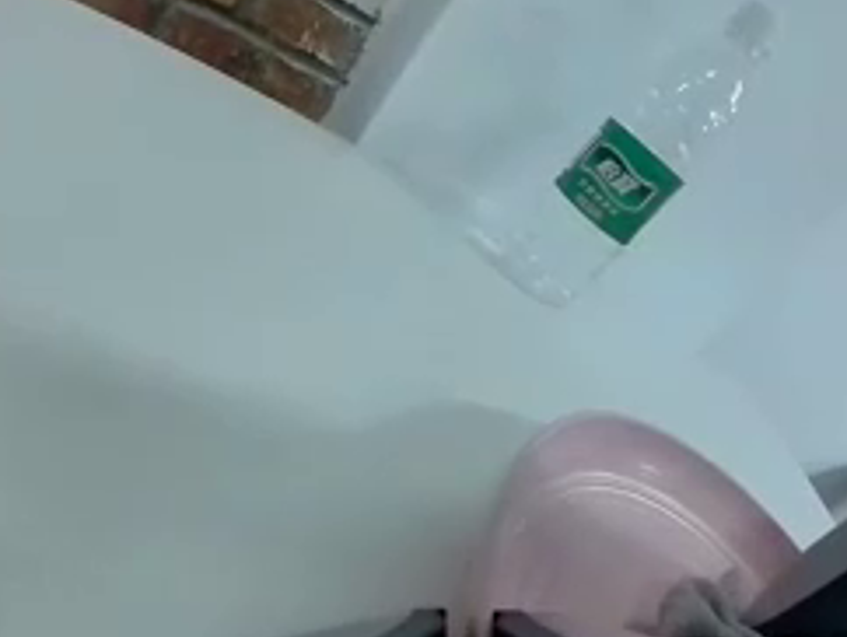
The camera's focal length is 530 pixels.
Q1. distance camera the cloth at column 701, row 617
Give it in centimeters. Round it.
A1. 16 cm

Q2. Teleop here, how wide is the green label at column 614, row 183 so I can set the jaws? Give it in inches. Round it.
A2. 2 in

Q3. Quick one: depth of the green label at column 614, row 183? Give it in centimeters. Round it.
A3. 30 cm

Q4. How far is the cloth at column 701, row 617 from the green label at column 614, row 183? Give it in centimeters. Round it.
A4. 24 cm

